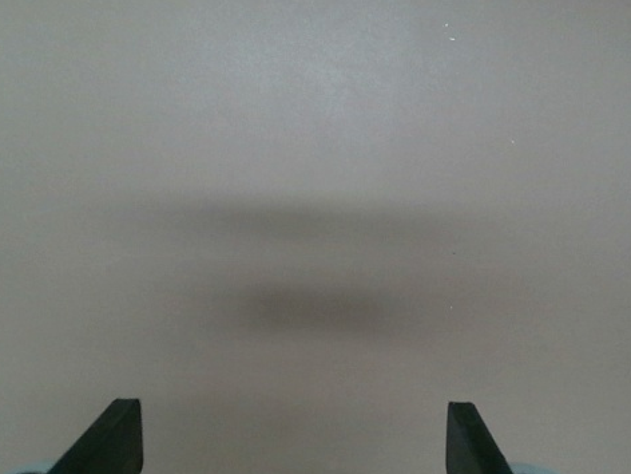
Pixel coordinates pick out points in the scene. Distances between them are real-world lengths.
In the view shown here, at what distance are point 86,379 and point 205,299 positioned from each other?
138 millimetres

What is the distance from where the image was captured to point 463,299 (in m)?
0.473

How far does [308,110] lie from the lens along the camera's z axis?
0.442m

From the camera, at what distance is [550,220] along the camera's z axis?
456 mm

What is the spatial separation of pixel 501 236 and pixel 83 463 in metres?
0.414

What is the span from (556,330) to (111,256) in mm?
412

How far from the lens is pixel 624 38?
1.398 ft

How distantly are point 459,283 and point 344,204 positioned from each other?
12.8 cm

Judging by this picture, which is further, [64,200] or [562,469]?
[562,469]

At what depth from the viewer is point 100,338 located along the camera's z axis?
0.483 meters

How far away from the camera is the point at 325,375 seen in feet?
1.598

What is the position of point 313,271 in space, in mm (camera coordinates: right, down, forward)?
(-2, 30, 469)

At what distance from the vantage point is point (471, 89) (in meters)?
0.436

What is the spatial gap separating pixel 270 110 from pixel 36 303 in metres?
0.275

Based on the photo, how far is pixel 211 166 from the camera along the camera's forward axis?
45.1 cm

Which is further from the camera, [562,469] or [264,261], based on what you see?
[562,469]

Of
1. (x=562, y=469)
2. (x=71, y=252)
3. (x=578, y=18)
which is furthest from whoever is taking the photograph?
(x=562, y=469)

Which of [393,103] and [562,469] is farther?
[562,469]

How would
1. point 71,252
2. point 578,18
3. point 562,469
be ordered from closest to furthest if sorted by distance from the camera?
point 578,18, point 71,252, point 562,469

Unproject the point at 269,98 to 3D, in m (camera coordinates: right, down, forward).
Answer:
(-0.039, -0.118, 0.440)

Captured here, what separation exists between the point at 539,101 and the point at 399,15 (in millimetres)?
141

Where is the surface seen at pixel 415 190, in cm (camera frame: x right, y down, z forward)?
(8.8, -4.1, 45.4)

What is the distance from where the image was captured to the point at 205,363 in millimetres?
486
